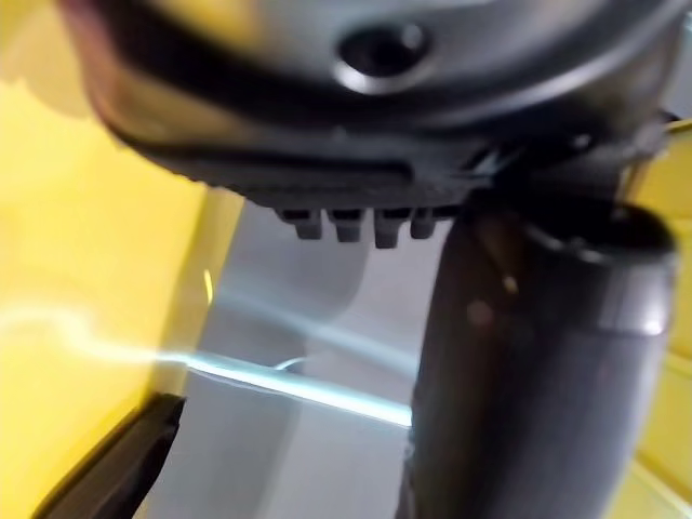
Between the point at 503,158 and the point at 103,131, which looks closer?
the point at 503,158

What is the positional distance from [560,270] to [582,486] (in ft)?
0.11

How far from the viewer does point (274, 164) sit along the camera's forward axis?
5.5cm

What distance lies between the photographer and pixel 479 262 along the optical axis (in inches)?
2.06

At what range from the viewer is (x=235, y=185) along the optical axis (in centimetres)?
6.3

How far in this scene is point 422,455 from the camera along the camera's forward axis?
6.9 cm

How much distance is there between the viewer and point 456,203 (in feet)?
0.22

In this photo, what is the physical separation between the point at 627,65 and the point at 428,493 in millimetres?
79

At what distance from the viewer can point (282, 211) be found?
9.5cm

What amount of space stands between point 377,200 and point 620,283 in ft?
0.16

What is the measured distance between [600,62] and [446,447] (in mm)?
64

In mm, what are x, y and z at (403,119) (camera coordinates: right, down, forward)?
(6, -22, 46)

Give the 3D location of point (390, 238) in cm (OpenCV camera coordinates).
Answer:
(1.2, -1.5, 12.9)

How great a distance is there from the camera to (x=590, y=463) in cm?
4.7

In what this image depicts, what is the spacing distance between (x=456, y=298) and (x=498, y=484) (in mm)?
30

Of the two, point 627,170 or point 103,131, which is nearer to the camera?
point 627,170

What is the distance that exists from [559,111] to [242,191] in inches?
2.24

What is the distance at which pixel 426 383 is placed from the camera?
67mm

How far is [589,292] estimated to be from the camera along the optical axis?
0.04 m

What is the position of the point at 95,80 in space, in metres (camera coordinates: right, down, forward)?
(-0.039, -0.029, 0.047)

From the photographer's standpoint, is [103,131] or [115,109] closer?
[115,109]
